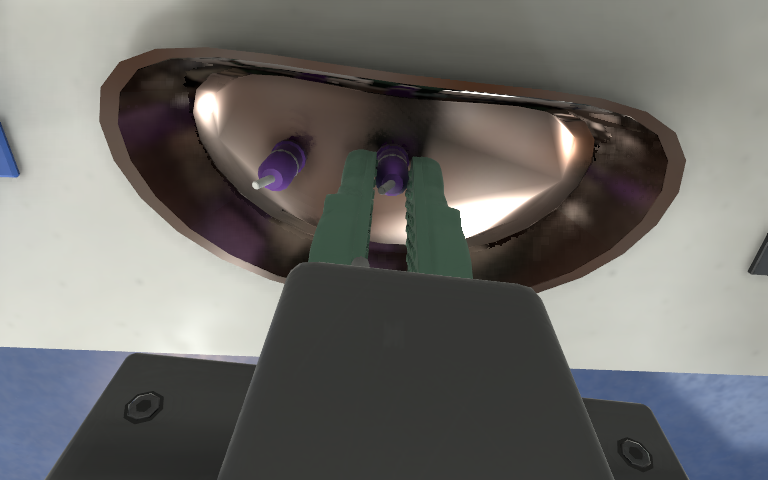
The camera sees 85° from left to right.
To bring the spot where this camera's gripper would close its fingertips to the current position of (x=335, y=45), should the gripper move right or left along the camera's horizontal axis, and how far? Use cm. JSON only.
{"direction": "left", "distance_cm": 2.2}

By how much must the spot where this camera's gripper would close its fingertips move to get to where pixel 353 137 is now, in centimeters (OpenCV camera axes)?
(-1.6, -1.8, 1.5)

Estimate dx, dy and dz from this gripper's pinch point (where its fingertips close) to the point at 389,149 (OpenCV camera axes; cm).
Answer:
(-0.1, -1.1, 0.9)

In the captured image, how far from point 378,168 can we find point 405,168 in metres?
0.010

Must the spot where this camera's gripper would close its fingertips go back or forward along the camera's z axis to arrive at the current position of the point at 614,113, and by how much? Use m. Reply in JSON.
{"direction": "back", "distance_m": 0.021}

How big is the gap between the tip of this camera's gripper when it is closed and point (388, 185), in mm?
16

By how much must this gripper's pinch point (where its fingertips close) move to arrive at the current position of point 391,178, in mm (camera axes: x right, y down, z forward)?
(0, 4, -11)

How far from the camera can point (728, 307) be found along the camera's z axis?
220mm

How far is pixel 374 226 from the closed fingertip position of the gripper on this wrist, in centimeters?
4.1

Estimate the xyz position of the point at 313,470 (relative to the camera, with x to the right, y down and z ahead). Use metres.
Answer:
(-0.005, 0.017, 0.031)

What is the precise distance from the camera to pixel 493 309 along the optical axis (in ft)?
0.156

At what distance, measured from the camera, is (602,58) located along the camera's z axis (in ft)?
0.550

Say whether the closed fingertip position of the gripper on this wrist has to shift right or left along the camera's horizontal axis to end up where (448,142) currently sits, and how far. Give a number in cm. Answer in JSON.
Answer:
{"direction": "right", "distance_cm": 2.5}

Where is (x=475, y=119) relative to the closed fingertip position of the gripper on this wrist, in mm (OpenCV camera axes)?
(35, -24, 11)

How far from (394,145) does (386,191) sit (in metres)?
0.036

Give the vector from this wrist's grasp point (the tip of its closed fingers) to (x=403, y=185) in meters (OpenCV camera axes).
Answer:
(0.004, 0.006, -0.009)

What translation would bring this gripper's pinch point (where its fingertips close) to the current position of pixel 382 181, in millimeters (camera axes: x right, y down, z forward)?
(-4, 5, -10)

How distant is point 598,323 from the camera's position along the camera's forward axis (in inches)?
8.93

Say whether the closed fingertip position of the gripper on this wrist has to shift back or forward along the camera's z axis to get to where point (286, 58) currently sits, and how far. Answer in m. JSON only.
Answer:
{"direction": "back", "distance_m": 0.029}
